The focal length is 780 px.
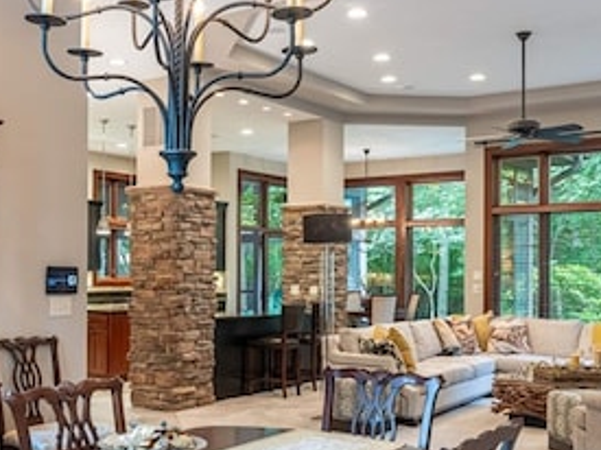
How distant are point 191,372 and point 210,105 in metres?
2.98

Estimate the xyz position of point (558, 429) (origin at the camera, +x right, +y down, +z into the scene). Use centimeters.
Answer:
(187, 151, 580)

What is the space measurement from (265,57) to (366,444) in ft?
17.9

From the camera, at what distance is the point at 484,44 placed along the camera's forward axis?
766 cm

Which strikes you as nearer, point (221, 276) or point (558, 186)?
point (558, 186)

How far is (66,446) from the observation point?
2.79m

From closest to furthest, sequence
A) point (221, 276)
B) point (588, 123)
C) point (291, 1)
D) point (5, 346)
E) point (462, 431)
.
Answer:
point (291, 1) < point (5, 346) < point (462, 431) < point (588, 123) < point (221, 276)

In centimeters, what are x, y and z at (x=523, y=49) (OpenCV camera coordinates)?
(208, -165, 765)

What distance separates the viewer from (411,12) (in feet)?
21.7

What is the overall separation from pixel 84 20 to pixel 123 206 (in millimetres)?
9707

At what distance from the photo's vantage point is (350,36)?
724 centimetres

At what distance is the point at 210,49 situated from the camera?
6.58 m

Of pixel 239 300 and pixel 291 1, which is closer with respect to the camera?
pixel 291 1

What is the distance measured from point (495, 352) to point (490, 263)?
1698 mm

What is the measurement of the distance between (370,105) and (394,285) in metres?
4.37

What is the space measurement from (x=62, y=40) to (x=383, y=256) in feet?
32.1

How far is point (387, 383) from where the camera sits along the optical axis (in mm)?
3097

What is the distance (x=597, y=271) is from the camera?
980 cm

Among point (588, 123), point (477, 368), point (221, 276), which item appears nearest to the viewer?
point (477, 368)

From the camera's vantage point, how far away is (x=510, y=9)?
662 cm

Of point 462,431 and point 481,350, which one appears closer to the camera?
point 462,431

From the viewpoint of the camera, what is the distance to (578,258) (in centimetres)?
992

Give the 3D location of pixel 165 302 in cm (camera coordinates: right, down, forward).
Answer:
(-129, 74, 722)
